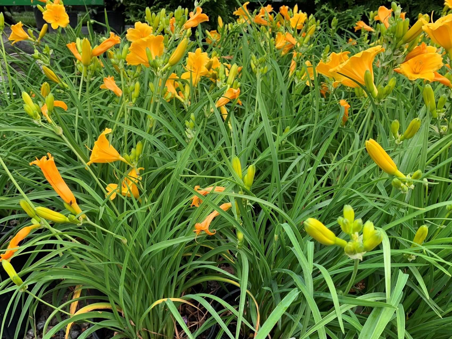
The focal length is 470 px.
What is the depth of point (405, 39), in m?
0.69
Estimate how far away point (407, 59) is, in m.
0.71
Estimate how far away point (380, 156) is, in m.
0.60
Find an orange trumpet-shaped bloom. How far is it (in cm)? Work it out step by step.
Location: (56, 180)
Edge pixels: (40, 158), (79, 212)
Size in the image = √((79 - 40)² + (212 - 158)²) = 67 px
True size ≈ 8.9 cm
Depth = focal length · true size / size in the image = 470 · 8.9 / 67 = 62.4 cm
